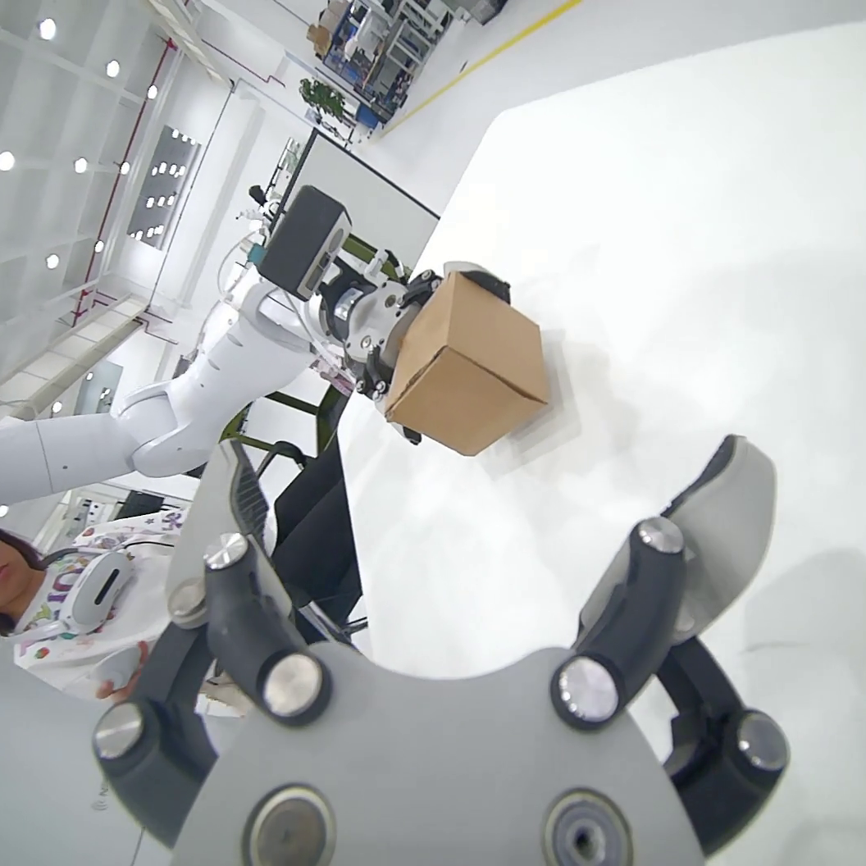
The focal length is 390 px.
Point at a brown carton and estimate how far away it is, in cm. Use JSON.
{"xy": [471, 380], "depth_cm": 24.5}
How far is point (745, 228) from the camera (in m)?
0.216
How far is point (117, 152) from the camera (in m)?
4.830
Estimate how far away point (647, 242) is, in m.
0.275
